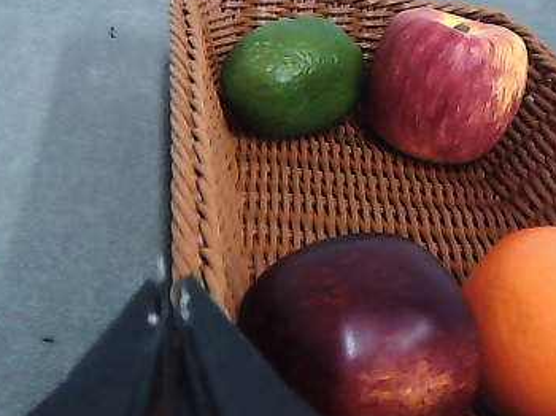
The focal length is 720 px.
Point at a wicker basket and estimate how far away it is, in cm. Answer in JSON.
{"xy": [250, 197], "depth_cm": 32.5}
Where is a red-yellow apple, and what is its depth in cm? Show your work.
Location: (448, 75)
Edges: (426, 160), (463, 20)
Apparent size = √((463 − 426)² + (160 − 20)²) = 145 px
Physical size ≈ 6.8 cm
Distance = focal length × physical size ÷ apparent size = 720 × 6.8 ÷ 145 = 33.8 cm
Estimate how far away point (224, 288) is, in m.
0.204
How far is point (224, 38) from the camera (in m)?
0.396
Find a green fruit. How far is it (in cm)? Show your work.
Location: (293, 72)
Edges: (222, 86), (360, 68)
Apparent size = √((360 − 222)² + (86 − 68)²) = 139 px
Physical size ≈ 7.0 cm
Distance = focal length × physical size ÷ apparent size = 720 × 7.0 ÷ 139 = 36.3 cm
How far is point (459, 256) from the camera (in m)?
0.311
